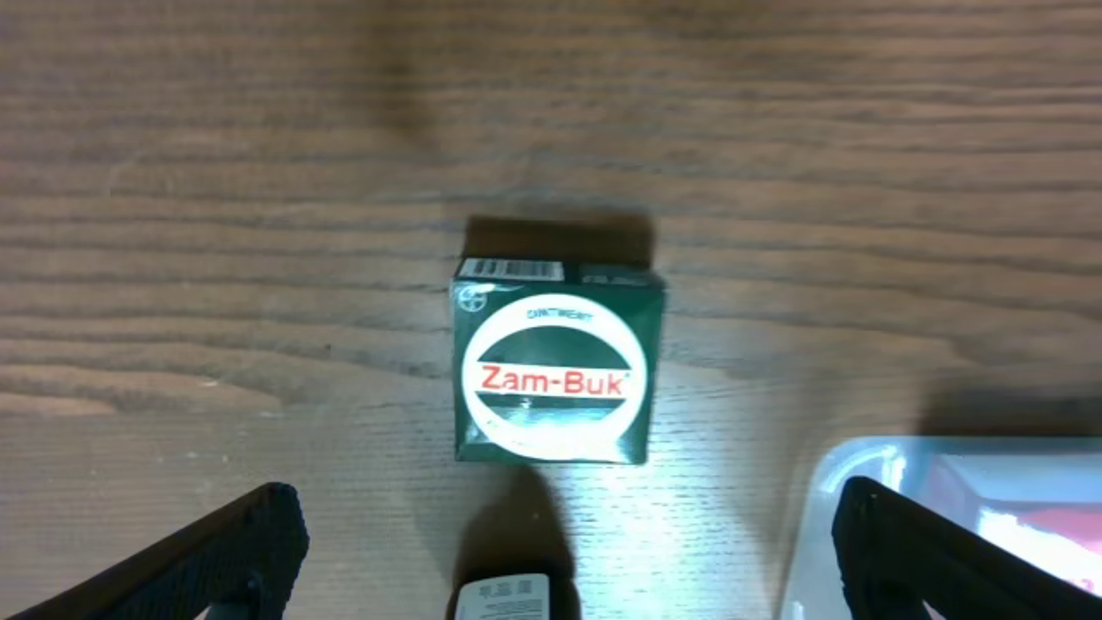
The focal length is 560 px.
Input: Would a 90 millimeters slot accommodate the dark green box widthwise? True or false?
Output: True.
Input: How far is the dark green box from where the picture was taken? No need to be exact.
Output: About 163 millimeters.
